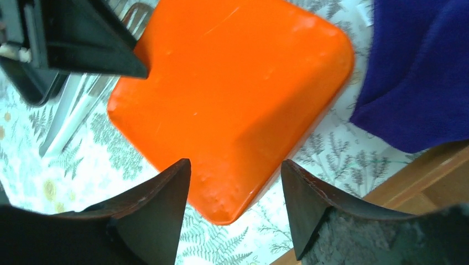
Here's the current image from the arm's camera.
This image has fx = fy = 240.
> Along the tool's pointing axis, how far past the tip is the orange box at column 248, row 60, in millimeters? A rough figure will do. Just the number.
88
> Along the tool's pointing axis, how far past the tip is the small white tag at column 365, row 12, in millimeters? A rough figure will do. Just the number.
143
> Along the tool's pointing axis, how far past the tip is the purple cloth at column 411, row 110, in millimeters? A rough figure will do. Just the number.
48
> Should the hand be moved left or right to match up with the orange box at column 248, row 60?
right
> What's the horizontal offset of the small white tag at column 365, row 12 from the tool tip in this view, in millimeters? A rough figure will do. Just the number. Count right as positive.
+118
